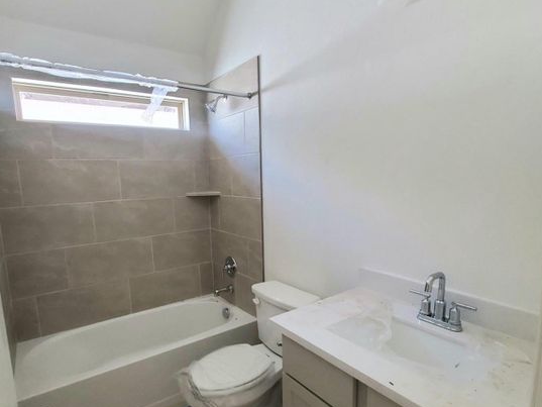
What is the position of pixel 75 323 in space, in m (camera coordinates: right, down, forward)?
(-1.39, 0.86, 2.05)

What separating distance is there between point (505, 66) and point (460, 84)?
0.13 m

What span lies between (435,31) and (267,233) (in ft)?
4.35

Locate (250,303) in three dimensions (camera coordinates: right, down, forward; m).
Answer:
(-0.16, 0.76, 2.25)

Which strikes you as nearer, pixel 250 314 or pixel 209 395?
pixel 209 395

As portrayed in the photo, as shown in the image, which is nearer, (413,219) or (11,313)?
(413,219)

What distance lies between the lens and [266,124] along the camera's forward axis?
1.95 meters

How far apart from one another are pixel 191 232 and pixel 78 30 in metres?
1.58

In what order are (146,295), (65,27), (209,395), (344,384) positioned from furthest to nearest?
(146,295) > (65,27) > (209,395) > (344,384)

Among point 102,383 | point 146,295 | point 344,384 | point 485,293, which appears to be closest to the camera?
point 344,384

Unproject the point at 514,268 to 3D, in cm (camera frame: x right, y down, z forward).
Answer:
(80, 22, 103)

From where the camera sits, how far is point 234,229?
2327mm

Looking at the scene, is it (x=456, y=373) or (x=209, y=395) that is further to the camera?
(x=209, y=395)

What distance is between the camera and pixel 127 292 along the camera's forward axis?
225 cm

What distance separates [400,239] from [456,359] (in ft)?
1.57

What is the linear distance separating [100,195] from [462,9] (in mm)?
2207

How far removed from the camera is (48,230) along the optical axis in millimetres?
1950

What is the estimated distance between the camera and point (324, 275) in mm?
1641

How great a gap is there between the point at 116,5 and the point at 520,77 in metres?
2.19

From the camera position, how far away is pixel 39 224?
192 centimetres

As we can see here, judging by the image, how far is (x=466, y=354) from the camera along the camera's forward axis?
38.4 inches

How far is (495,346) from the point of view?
0.96 metres

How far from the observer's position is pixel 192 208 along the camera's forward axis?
2.53 meters
